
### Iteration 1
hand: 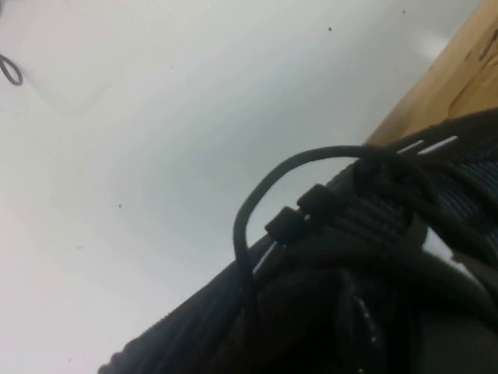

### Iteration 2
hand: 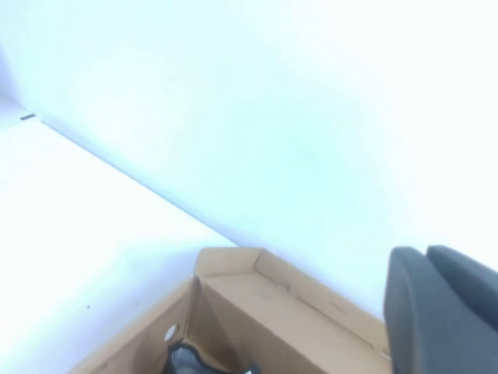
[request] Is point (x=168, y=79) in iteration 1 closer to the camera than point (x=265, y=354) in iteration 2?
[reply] Yes.
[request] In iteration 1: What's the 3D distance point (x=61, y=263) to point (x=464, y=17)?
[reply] 17.6 in.
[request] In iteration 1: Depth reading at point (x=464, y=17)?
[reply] 17.7 in.
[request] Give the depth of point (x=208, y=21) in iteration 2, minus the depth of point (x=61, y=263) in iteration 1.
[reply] 10.2 in.
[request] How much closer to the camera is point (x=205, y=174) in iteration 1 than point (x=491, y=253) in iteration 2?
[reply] 5.9 in.
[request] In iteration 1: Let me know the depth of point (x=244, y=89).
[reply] 18.6 in.
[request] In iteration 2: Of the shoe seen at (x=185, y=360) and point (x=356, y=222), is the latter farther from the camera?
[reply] Yes.
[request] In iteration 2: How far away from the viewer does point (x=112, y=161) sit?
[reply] 40.8 in.
